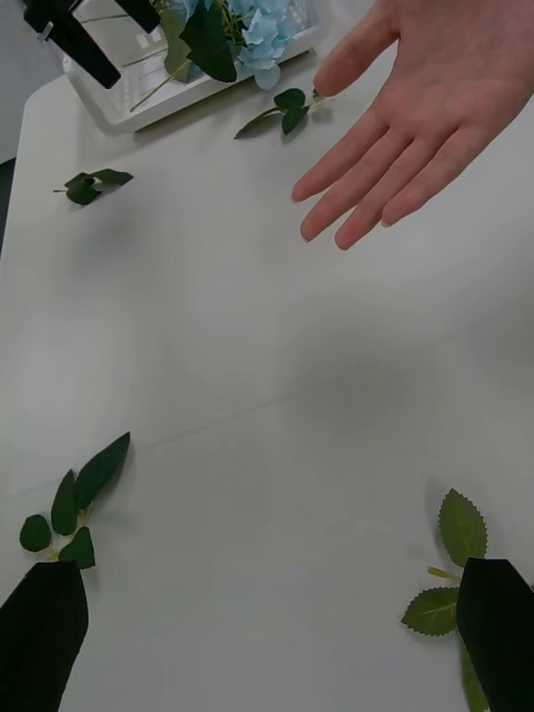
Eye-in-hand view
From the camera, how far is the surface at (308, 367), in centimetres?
About 38.5 centimeters.
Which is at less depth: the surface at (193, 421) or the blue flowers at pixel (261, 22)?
The surface at (193, 421).
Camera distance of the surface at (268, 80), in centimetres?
About 62.1 centimeters.
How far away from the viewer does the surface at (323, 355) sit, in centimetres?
About 38.6 centimeters.
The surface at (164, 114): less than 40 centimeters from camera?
No.
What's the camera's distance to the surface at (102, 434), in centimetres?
About 42.2 centimeters.
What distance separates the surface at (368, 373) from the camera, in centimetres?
About 36.3 centimeters.
